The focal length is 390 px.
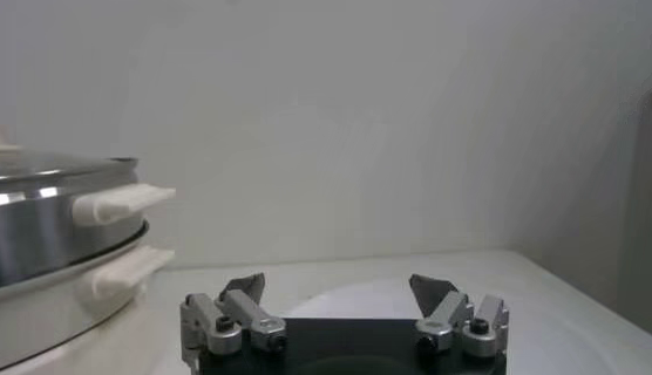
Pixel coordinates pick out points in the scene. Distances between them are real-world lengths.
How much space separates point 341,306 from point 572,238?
1.647ft

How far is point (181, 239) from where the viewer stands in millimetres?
701

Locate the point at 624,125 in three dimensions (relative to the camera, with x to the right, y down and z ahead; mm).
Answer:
(529, -109, 683)

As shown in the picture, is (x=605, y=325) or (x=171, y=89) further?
(x=171, y=89)

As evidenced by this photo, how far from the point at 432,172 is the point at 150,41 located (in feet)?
1.770

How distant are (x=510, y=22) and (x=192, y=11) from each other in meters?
0.537

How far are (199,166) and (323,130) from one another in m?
0.229

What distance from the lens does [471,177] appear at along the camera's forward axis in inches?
27.25

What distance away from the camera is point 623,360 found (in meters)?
0.380

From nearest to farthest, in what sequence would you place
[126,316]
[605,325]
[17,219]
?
[17,219], [126,316], [605,325]

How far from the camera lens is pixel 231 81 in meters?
0.661

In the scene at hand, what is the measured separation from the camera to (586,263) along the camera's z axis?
0.726 metres

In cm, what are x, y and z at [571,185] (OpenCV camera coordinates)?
(44.7, -0.3, 70.0)

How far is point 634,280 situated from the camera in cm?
73.4

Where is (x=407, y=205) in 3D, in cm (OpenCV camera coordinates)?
(14.7, 3.3, 69.7)

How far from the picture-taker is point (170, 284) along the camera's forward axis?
64.4cm

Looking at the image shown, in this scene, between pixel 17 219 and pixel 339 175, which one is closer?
pixel 17 219

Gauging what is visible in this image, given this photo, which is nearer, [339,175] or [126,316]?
[126,316]

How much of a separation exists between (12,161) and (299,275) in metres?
0.448

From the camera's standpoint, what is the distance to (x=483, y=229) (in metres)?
0.709

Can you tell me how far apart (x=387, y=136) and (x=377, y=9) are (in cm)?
21.1

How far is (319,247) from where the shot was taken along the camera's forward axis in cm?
70.8

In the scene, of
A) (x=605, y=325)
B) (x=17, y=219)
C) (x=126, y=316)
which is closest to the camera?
(x=17, y=219)
